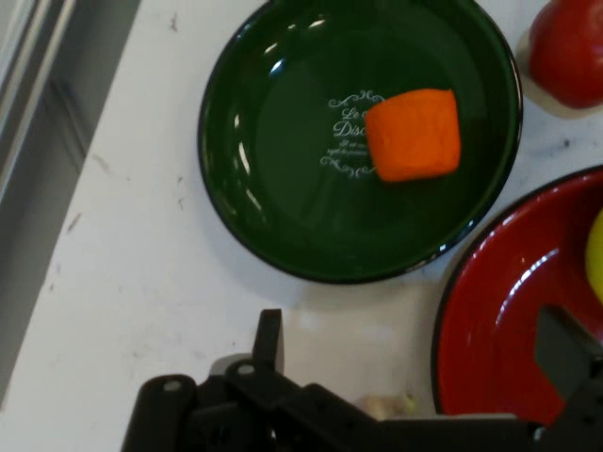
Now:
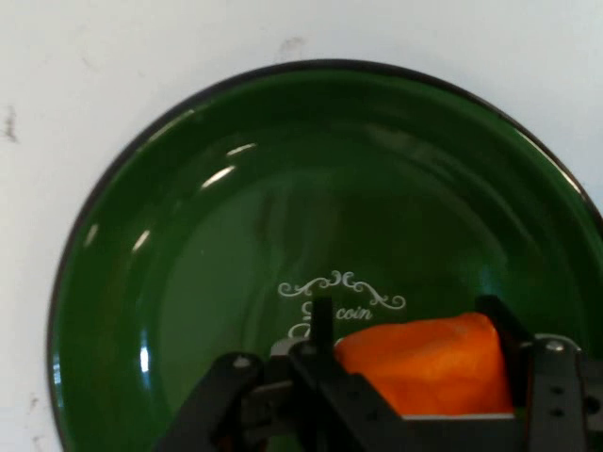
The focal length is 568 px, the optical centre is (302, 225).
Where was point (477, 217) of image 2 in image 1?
[443, 52]
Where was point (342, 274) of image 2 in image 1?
[366, 92]
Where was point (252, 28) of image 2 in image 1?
out of view
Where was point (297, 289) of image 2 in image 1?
[339, 102]
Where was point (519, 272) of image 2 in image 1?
[466, 80]
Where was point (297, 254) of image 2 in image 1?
[340, 83]
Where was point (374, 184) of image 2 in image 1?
[385, 39]
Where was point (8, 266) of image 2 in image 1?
[169, 103]
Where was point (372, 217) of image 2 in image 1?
[384, 58]
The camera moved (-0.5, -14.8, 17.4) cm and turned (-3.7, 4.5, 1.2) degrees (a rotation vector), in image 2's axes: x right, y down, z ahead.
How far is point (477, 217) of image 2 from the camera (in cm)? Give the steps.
Same point in image 1: (443, 52)
Lens distortion: small
Without the rotation = (443, 52) rotated by (3.7, -4.5, -1.2) degrees = (395, 12)
Parallax in y = 12 - 217 = -205 px
Pixels from centre = 12 - 225 = -213 px
Depth = (focal length * move down - pixels from centre * move ahead) / parallax = (568 * (-14.8) - (-213) * 17.4) / (-205) = (-8406.4 - (-3706.2)) / (-205) = -4700.2 / (-205) = 22.9 cm
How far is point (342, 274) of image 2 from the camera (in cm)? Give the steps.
Same point in image 1: (366, 92)
Lens distortion: small
Without the rotation = (366, 92) rotated by (3.7, -4.5, -1.2) degrees = (319, 53)
Parallax in y = 53 - 274 = -221 px
Pixels from centre = 53 - 225 = -172 px
Depth = (focal length * move down - pixels from centre * move ahead) / parallax = (568 * (-14.8) - (-172) * 17.4) / (-221) = (-8406.4 - (-2992.8)) / (-221) = -5413.6 / (-221) = 24.5 cm
